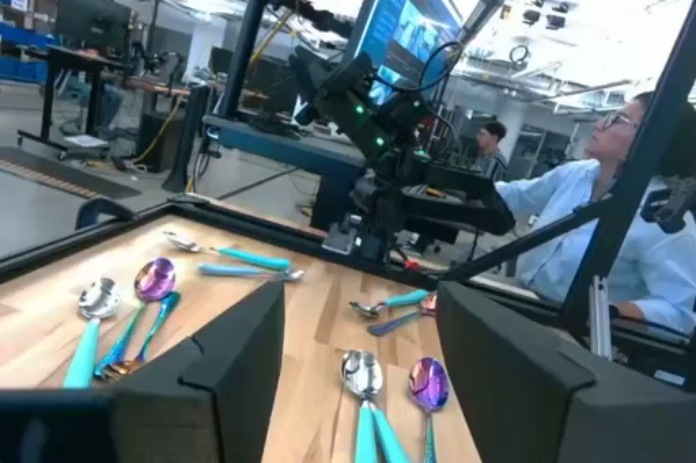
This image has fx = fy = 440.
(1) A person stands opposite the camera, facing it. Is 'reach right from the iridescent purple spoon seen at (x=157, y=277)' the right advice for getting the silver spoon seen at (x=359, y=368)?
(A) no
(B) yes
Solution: (A)
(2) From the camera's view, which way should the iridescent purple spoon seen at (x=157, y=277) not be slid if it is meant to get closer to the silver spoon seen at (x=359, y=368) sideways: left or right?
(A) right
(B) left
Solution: (B)
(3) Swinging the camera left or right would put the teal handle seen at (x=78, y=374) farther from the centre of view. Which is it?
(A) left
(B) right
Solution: (B)
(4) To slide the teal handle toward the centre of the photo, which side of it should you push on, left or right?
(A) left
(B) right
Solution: (A)
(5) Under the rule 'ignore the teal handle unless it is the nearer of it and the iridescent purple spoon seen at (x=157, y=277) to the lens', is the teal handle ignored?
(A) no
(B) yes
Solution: (A)
